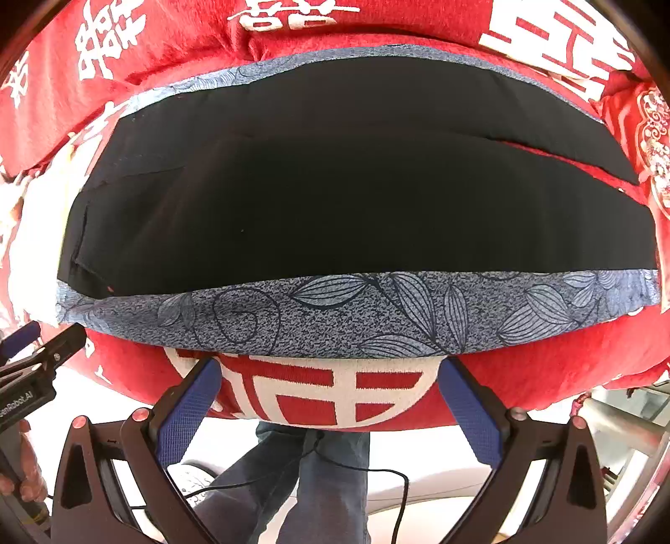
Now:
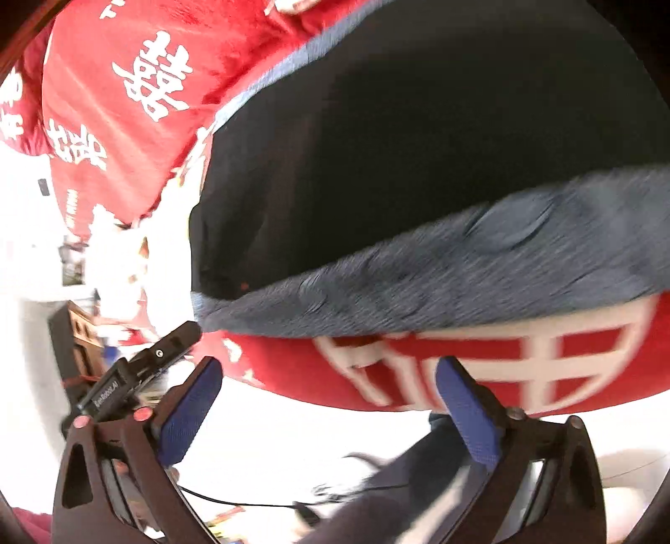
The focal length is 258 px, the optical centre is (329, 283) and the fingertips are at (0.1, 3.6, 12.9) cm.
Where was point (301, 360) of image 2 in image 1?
[149, 365]
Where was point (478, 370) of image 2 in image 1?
[293, 389]
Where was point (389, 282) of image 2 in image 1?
[231, 314]
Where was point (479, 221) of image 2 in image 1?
[307, 284]
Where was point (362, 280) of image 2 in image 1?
[211, 309]
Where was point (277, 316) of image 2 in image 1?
[136, 323]
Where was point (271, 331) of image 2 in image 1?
[128, 335]
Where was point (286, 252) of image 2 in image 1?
[156, 272]
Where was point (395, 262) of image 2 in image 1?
[239, 300]
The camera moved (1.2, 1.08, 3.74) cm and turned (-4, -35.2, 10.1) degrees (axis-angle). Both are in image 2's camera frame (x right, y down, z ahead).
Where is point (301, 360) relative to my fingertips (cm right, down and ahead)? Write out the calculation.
In image 1: (149, 365)
Lens distortion: too large to triangulate
Depth ≈ 23.0 cm
Right of the camera ≈ -2.6 cm
Down from the camera ≈ 7.1 cm
Offset = (right, down, depth) − fingertips = (-2.6, 7.1, 23.0) − (0.1, 3.6, 12.9) = (-2.7, 3.5, 10.1) cm
Would closing now pinch that exact spot? no
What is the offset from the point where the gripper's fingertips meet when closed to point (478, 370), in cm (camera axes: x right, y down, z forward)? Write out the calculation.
In image 1: (293, 389)
Lens distortion: too large to triangulate
Depth ≈ 12.5 cm
Right of the camera ≈ 8.6 cm
Down from the camera ≈ 5.0 cm
Offset = (right, down, depth) − fingertips = (8.6, 5.0, 12.5) − (0.1, 3.6, 12.9) = (8.5, 1.4, -0.4) cm
Would closing now pinch that exact spot? no
